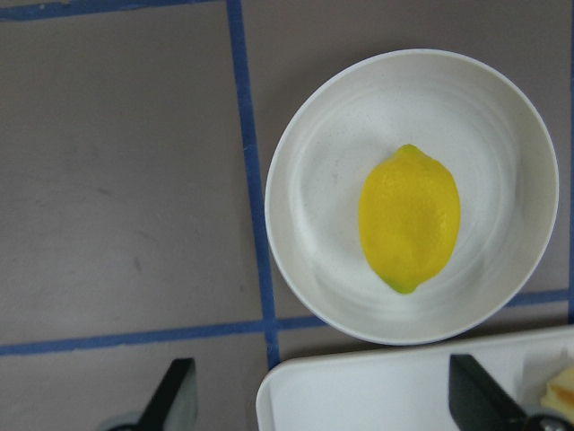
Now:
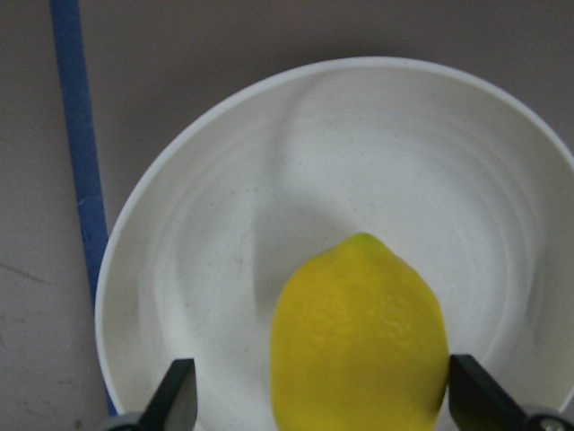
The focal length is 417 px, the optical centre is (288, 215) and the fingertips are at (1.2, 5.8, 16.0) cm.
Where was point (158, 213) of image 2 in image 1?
[292, 149]
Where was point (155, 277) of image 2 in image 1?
[289, 188]
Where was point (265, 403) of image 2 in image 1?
[354, 267]
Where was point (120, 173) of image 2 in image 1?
[266, 130]
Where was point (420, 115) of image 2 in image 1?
[434, 81]
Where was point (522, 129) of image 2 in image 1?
[493, 82]
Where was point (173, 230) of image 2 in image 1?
[298, 159]
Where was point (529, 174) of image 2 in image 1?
[503, 109]
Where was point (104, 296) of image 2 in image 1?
[269, 195]
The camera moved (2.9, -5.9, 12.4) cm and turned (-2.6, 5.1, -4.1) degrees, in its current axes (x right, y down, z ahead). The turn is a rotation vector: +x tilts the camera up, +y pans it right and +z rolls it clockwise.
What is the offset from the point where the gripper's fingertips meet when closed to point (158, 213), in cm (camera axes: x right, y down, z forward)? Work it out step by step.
In image 1: (292, 149)
Lens distortion: small
With the camera's turn undone = (292, 149) rotated by (2.6, -5.1, 4.1) degrees = (260, 128)
Disparity in x = 260 − 158 = 102 px
Pixels from centre = 260 − 288 = -28 px
Depth = (focal length × move right − pixels from centre × move ahead) ÷ disparity = (417 × 2.9 − (-28) × 12.4) ÷ 102 = (1209.3 − (-347.2)) ÷ 102 = 1556.5 ÷ 102 = 15.3 cm
Right of the camera = (x − centre x) × depth ÷ focal length = (158 − 288) × 15.3 ÷ 417 = -4.8 cm
Down from the camera = (y − centre y) × depth ÷ focal length = (213 − 215) × 15.3 ÷ 417 = -0.1 cm
Offset = (right, down, depth) − fingertips = (-4.8, -0.1, 15.3) − (1.2, 5.8, 16.0) = (-6.0, -5.9, -0.7) cm
Between the fingers? no
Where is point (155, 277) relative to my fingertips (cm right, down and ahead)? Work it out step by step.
In image 1: (289, 188)
Lens distortion: small
With the camera's turn undone = (289, 188) rotated by (2.6, -5.1, 4.1) degrees = (254, 168)
Disparity in y = 168 − 277 = -109 px
Pixels from centre = 168 − 215 = -47 px
Depth = (focal length × move down − pixels from centre × move ahead) ÷ disparity = (417 × (-5.9) − (-47) × 12.4) ÷ (-109) = (-2460.3 − (-582.8)) ÷ (-109) = -1877.5 ÷ (-109) = 17.2 cm
Right of the camera = (x − centre x) × depth ÷ focal length = (155 − 288) × 17.2 ÷ 417 = -5.5 cm
Down from the camera = (y − centre y) × depth ÷ focal length = (277 − 215) × 17.2 ÷ 417 = 2.6 cm
Offset = (right, down, depth) − fingertips = (-5.5, 2.6, 17.2) − (1.2, 5.8, 16.0) = (-6.7, -3.2, 1.2) cm
Between the fingers? no
